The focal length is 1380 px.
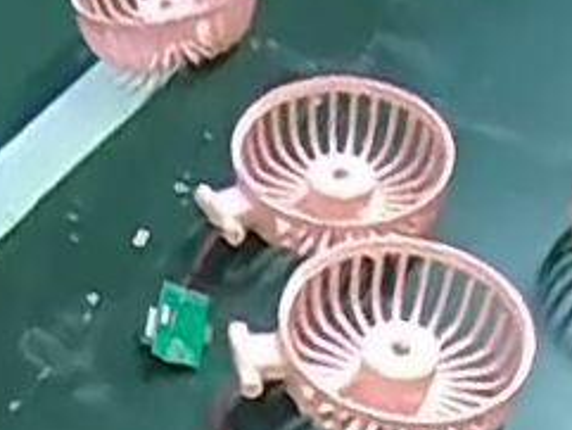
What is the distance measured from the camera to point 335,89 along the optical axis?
1.945 ft

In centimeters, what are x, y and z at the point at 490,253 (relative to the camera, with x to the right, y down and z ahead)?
(9.9, 1.8, 68.3)

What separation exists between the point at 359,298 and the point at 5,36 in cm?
65.4

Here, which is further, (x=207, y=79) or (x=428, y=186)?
(x=207, y=79)

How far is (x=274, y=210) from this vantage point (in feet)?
1.805

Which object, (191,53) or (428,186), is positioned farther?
(191,53)

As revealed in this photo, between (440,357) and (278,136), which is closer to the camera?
(440,357)

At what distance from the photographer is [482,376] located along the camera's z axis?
51.7cm

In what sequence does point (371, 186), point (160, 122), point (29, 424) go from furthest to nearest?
point (160, 122)
point (371, 186)
point (29, 424)

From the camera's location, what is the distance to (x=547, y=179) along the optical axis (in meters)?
0.639

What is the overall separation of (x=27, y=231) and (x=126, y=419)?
9.9 centimetres

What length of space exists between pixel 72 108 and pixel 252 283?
14.0 centimetres

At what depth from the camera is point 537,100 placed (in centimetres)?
104.9

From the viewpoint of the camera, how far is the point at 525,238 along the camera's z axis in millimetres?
662

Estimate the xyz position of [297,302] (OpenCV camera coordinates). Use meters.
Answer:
(0.004, 0.033, 0.518)

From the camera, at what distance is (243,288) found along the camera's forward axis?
0.544 m

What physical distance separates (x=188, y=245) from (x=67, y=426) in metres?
0.094

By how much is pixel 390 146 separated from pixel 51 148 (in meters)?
0.152

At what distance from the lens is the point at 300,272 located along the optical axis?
0.522 meters

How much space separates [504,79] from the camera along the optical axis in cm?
104.1

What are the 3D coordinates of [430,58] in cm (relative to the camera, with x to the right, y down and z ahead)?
(10.7, -11.7, 104.4)

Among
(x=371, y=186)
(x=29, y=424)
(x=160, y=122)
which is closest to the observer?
(x=29, y=424)

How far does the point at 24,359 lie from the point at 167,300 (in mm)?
59
